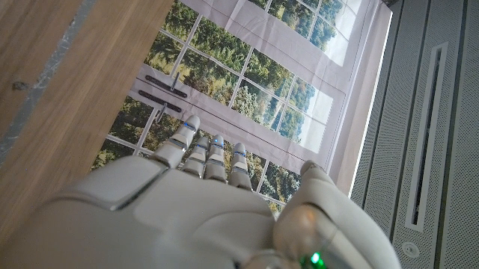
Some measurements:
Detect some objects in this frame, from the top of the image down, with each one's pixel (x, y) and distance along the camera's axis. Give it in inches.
1. window print backdrop: [208, 59]; 21.9 in
2. window print backdrop: [134, 131]; 18.8 in

